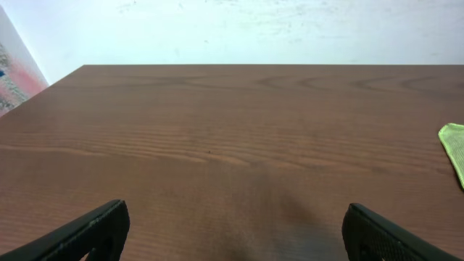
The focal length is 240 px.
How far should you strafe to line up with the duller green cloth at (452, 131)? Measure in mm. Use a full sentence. The lateral shift required before the jaws line up with the duller green cloth is 331 mm right.
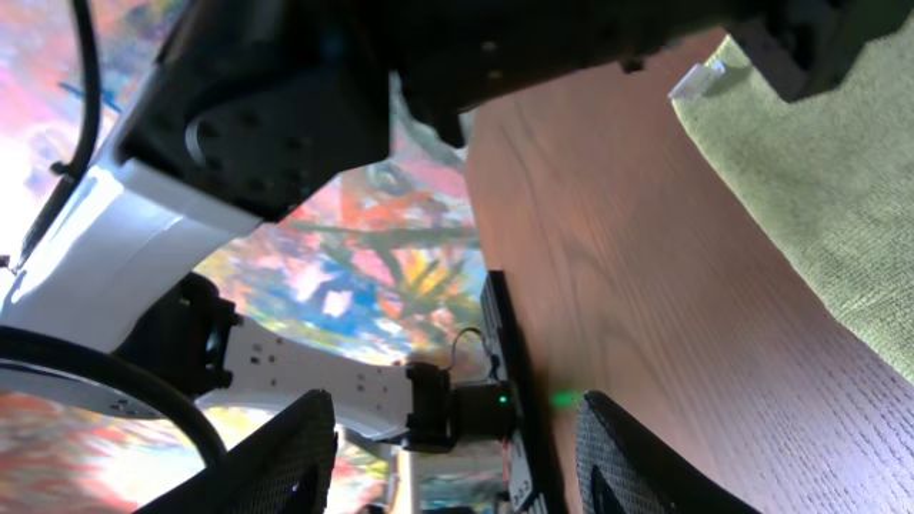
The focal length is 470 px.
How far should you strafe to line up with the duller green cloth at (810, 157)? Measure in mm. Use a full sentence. The lateral shift required before the jaws line up with the duller green cloth is 161 mm right.
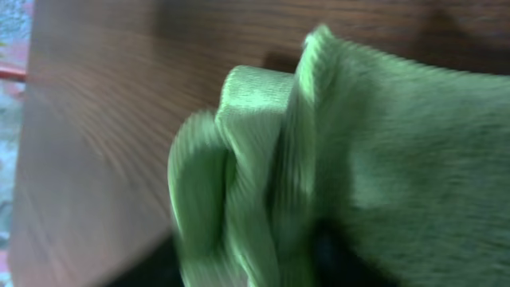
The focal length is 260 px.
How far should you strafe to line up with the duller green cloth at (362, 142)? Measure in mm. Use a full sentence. The lateral shift required before the jaws line up with the duller green cloth is 43 mm right.
